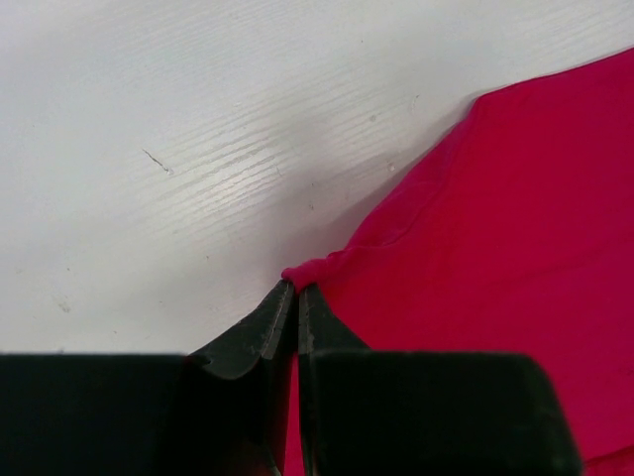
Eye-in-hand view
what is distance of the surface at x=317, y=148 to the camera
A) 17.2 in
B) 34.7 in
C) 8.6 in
C)
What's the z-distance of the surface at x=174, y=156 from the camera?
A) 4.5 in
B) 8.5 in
B)
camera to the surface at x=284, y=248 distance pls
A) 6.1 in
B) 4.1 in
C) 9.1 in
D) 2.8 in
C)
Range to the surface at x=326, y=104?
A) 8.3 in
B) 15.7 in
A)
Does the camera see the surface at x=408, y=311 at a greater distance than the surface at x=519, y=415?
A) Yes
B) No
A)
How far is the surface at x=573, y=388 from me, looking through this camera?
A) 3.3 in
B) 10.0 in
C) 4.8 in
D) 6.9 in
B)
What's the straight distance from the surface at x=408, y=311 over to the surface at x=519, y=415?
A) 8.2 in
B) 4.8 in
A)
